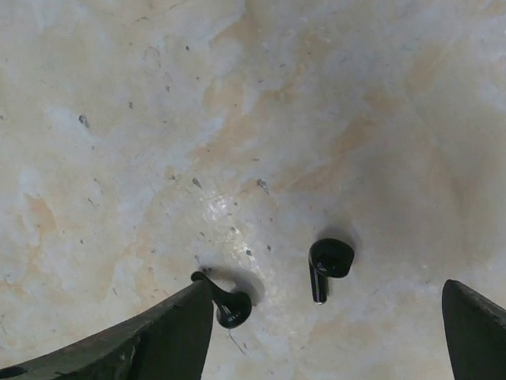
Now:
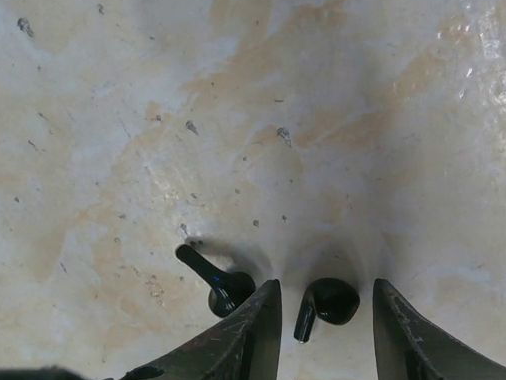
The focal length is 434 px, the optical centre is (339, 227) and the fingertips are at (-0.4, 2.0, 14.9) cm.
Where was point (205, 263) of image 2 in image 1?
[213, 286]
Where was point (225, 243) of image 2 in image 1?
[228, 269]
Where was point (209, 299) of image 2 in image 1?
[216, 314]
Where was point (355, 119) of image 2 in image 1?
[312, 169]
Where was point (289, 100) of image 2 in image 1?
[263, 158]
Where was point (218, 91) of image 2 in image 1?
[213, 155]
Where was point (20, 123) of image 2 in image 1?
[82, 187]
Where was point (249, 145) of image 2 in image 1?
[238, 193]
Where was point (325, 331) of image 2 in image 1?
[312, 339]
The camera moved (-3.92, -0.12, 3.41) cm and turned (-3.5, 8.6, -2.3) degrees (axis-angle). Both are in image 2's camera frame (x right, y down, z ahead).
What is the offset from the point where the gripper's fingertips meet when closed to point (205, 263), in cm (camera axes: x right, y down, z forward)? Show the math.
In image 1: (213, 286)
Lens distortion: small
Without the rotation = (213, 286) rotated by (3.5, -8.6, 2.3) degrees = (138, 255)
Parallax in x = 138 - 205 = -67 px
Pixels from centre = 138 - 339 = -201 px
Depth = (focal length * move right - pixels from centre * move ahead) / parallax = (434 * (-3.92) - (-201) * 3.41) / (-67) = (-1701.28 - (-685.41)) / (-67) = -1015.87 / (-67) = 15.2 cm
Right of the camera = (x - centre x) * depth / focal length = (205 - 339) * 15.2 / 434 = -4.7 cm
Down from the camera = (y - centre y) * depth / focal length = (263 - 227) * 15.2 / 434 = 1.3 cm
Offset = (right, down, depth) - fingertips = (-4.7, 1.3, 15.2) - (-0.4, 2.0, 14.9) = (-4.3, -0.7, 0.3) cm
Between the fingers? maybe
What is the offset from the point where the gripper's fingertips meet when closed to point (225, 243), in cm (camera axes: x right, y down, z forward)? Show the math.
In image 1: (228, 269)
Lens distortion: small
Without the rotation = (228, 269) rotated by (3.5, -8.6, 2.3) degrees = (155, 238)
Parallax in x = 155 - 225 = -70 px
Pixels from centre = 155 - 339 = -184 px
Depth = (focal length * move right - pixels from centre * move ahead) / parallax = (434 * (-3.92) - (-184) * 3.41) / (-70) = (-1701.28 - (-627.44)) / (-70) = -1073.84 / (-70) = 15.3 cm
Right of the camera = (x - centre x) * depth / focal length = (225 - 339) * 15.3 / 434 = -4.0 cm
Down from the camera = (y - centre y) * depth / focal length = (243 - 227) * 15.3 / 434 = 0.6 cm
Offset = (right, down, depth) - fingertips = (-4.0, 0.6, 15.3) - (-0.4, 2.0, 14.9) = (-3.6, -1.4, 0.4) cm
Between the fingers? maybe
